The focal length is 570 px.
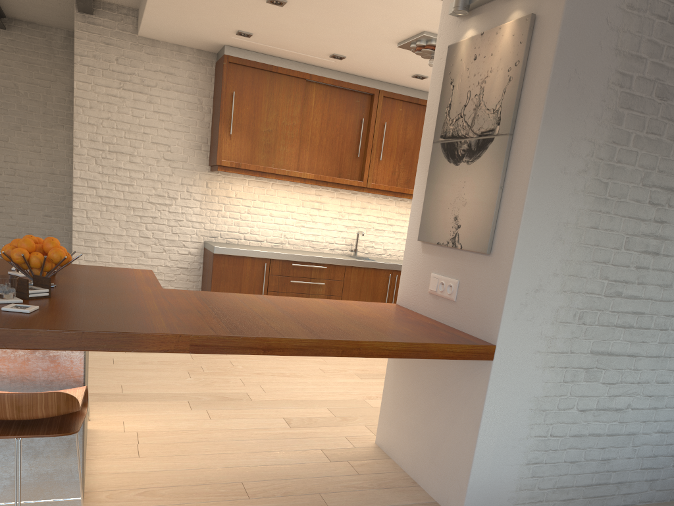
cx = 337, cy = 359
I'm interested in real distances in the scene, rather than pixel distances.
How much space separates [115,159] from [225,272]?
157cm

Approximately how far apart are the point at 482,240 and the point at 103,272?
2.08m

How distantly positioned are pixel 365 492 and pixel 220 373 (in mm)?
2139

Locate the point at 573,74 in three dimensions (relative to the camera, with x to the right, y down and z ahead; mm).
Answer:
(979, -1182, 2373)

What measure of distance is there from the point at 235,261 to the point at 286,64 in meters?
2.03

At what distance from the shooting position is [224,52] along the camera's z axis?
217 inches

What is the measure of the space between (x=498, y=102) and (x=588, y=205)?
619mm

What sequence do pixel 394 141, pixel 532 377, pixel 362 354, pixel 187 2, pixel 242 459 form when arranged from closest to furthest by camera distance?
pixel 362 354 → pixel 532 377 → pixel 242 459 → pixel 187 2 → pixel 394 141

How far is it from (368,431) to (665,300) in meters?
1.93

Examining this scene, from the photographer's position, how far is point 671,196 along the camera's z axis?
2.76m

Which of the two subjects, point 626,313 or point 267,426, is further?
point 267,426

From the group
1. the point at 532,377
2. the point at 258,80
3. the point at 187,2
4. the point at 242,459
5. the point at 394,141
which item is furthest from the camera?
the point at 394,141

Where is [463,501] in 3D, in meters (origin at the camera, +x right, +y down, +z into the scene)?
(0.62, 0.69, 2.83)

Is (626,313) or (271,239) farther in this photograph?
(271,239)

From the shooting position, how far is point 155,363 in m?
4.81

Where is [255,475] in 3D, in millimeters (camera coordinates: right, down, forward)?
(-440, 618, 3080)

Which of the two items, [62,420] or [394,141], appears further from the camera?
[394,141]

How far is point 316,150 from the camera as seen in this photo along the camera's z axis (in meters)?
6.15

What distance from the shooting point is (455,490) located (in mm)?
2896

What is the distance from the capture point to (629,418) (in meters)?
3.09

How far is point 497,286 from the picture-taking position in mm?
2623

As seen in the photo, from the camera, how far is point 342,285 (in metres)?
6.46

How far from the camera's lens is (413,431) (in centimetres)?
329
